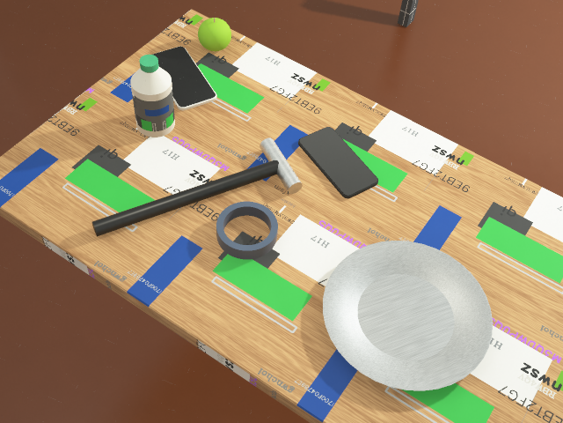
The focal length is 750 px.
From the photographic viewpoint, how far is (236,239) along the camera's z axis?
1201mm

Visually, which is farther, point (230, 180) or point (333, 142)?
point (333, 142)

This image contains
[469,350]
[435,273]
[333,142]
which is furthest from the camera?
[333,142]

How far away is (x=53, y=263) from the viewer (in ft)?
6.27

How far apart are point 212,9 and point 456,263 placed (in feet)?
5.49

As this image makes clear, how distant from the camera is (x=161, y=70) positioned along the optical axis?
125.2 cm

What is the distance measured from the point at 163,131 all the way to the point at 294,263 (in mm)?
347

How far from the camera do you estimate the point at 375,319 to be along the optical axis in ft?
3.67

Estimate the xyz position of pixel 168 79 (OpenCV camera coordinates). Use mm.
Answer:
(-189, -220, 1260)

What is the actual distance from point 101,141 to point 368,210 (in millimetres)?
476

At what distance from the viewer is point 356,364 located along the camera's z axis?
1.06m

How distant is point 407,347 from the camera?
3.589ft

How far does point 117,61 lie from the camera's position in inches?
93.77

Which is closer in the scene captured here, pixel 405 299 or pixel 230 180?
pixel 405 299

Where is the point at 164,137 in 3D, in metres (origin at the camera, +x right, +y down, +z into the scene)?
(-0.205, -0.129, 1.325)

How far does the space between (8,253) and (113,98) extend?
73.8 cm

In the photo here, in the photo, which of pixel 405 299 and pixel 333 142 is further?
pixel 333 142

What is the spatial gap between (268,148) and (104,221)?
1.000 ft

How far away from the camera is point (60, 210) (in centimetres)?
121.7

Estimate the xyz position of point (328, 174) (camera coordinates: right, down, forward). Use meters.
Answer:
(0.081, -0.064, 1.284)

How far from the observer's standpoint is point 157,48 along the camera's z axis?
146.6cm

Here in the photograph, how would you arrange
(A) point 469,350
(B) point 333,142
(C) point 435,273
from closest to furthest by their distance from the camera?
(A) point 469,350 → (C) point 435,273 → (B) point 333,142

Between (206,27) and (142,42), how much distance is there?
1.08 metres
